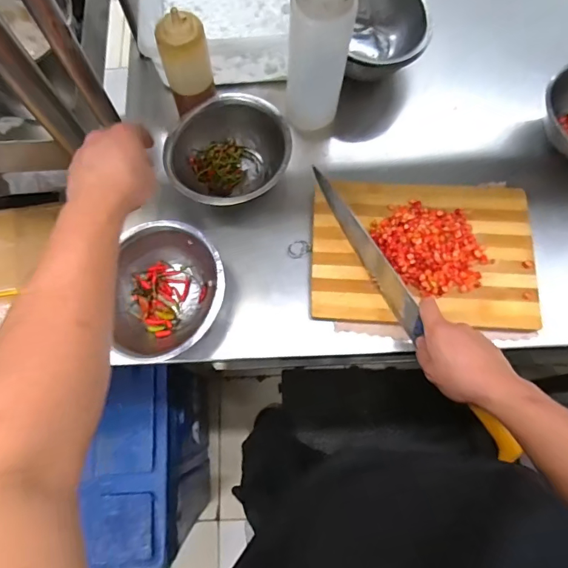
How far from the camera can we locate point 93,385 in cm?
31.4

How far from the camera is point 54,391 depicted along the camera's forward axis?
0.278 metres

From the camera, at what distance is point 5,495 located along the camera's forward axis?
9.18 inches

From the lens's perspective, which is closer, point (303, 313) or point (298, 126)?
point (303, 313)

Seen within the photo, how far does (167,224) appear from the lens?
0.542 m

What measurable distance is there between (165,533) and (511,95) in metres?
0.946

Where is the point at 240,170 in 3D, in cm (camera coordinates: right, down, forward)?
(-6.7, -17.5, 64.8)

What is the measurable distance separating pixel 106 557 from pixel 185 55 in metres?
0.828

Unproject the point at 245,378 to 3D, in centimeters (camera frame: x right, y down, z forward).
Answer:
(-12.1, 29.4, 135.4)

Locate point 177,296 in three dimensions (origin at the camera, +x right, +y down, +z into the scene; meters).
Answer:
(-0.149, 0.017, 0.595)

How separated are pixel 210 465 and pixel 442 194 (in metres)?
1.055

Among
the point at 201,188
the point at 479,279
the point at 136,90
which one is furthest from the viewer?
the point at 136,90

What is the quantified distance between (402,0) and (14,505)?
0.753m

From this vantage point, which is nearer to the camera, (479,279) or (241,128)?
(479,279)

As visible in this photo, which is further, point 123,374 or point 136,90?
point 123,374

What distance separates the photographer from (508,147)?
70.4 cm

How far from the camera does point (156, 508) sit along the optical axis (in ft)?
2.583

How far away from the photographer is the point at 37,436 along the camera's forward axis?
262 millimetres

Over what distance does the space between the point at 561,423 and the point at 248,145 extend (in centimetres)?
51.5

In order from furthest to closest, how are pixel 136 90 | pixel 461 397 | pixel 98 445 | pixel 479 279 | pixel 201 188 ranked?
pixel 98 445 > pixel 136 90 > pixel 201 188 > pixel 479 279 > pixel 461 397

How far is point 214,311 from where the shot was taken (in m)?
0.511

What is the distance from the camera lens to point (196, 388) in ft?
3.611

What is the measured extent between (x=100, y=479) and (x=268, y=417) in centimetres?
33.2
